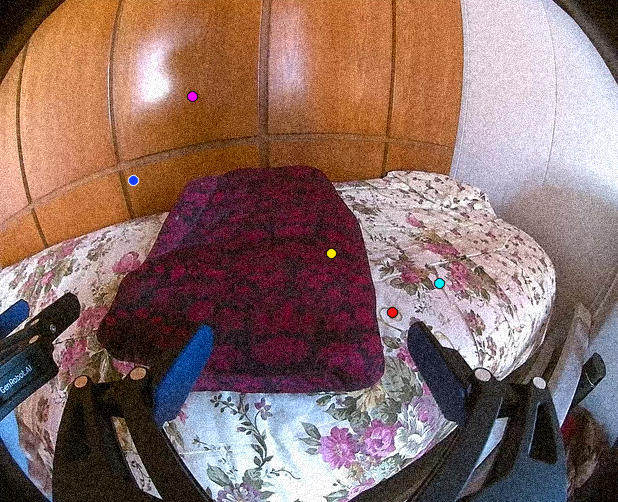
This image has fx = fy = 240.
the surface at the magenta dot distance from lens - 40.9 centimetres
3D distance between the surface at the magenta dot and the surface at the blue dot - 25.2 centimetres
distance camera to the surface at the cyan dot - 30.3 centimetres
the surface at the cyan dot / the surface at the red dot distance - 10.5 centimetres
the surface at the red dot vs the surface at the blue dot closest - the surface at the red dot
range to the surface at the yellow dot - 16.9 centimetres
